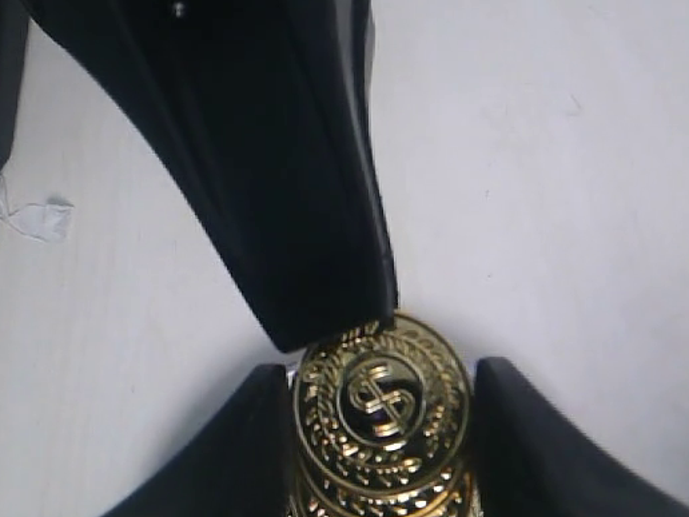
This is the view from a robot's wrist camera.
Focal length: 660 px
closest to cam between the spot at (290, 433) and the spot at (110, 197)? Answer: The closer one is the spot at (290, 433).
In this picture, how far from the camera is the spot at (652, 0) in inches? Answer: Roughly 15.7 in from the viewpoint.
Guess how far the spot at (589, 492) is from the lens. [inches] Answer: 3.0 in or so.
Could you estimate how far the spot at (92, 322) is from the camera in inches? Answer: Its depth is about 12.6 in.
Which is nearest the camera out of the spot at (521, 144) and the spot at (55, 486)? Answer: Pretty sure it's the spot at (55, 486).
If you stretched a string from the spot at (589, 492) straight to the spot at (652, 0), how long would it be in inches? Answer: Estimated: 16.0 in.
